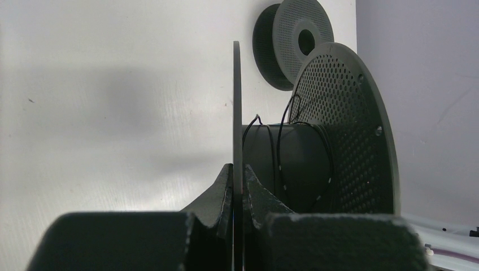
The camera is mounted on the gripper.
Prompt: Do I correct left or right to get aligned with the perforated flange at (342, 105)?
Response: For the perforated flange at (342, 105), it's right.

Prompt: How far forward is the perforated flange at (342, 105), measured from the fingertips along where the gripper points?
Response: About 1.6 in along the axis.

